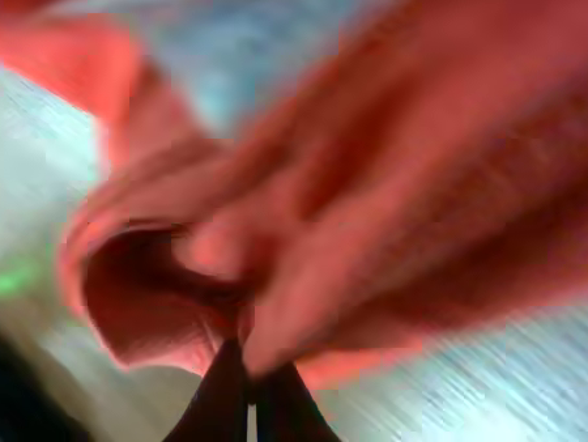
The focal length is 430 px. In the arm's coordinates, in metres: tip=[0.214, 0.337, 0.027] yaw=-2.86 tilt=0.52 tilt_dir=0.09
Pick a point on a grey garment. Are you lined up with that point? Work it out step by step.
Grey garment: pixel (235, 29)
Spot straight below the gripper: (313, 286)
Gap right in the image ~ -0.022 m
Gap up in the image ~ 0.071 m
Image right, in the arm's axes = (cos(yaw), sin(yaw)) = (cos(-2.86), sin(-2.86)) = (-0.961, -0.278)
Image up, in the arm's axes = (-sin(yaw), cos(yaw)) = (0.278, -0.961)
Move = gap right * image right + gap up * image up = -0.022 * (-0.961, -0.278) + 0.071 * (0.278, -0.961) = (0.041, -0.062) m
Target = tip + move = (0.214, 0.337) + (0.041, -0.062) = (0.255, 0.275) m
Length of the move = sqrt(0.041**2 + (-0.062)**2) = 0.074 m
Lined up (within 0.02 m)? 0.074 >= 0.02, so no
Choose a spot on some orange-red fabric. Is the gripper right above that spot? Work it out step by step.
Orange-red fabric: pixel (439, 195)
Spot straight below the gripper: (313, 286)
Gap right in the image ~ 0.031 m
Gap up in the image ~ 0.036 m
Image right, in the arm's axes = (cos(yaw), sin(yaw)) = (cos(-2.86), sin(-2.86)) = (-0.961, -0.278)
Image up, in the arm's axes = (-sin(yaw), cos(yaw)) = (0.278, -0.961)
Move = gap right * image right + gap up * image up = 0.031 * (-0.961, -0.278) + 0.036 * (0.278, -0.961) = (-0.020, -0.043) m
Target = tip + move = (0.214, 0.337) + (-0.020, -0.043) = (0.194, 0.294) m
Length of the move = sqrt((-0.020)**2 + (-0.043)**2) = 0.047 m
Lined up (within 0.02 m)? 0.047 >= 0.02, so no
